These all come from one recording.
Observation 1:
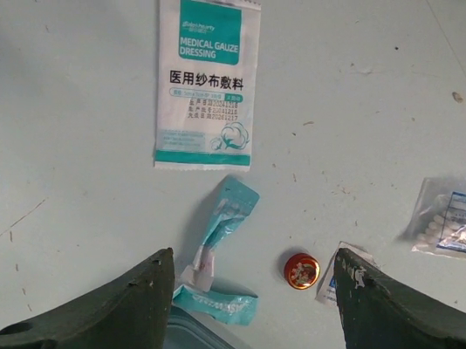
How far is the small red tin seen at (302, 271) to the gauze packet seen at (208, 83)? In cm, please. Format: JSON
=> {"answer_cm": 14.2}
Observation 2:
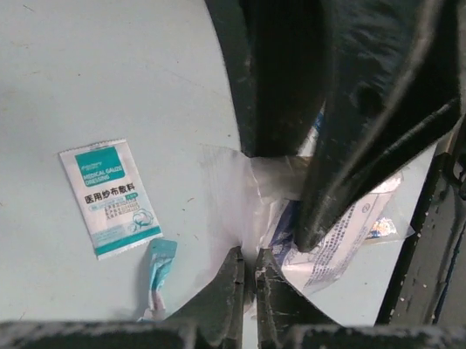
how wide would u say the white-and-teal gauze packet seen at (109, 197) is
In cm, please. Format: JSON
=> {"answer_cm": 5.8}
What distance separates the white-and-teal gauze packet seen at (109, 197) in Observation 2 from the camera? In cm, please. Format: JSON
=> {"answer_cm": 33.8}
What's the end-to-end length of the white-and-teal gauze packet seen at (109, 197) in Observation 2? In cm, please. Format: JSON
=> {"answer_cm": 10.1}
